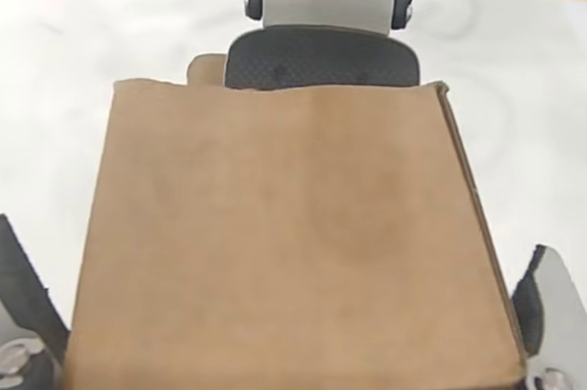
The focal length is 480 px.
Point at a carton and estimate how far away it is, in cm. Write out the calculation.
Pixel: (290, 253)
Edges: (80, 269), (502, 278)
Size in the image = √((502 − 80)² + (278 − 269)²) = 422 px
Physical size ≈ 8.4 cm
Distance = focal length × physical size / size in the image = 480 × 8.4 / 422 = 9.6 cm
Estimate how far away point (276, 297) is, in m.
0.091
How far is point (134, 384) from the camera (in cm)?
8.1
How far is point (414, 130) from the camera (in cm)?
11.7
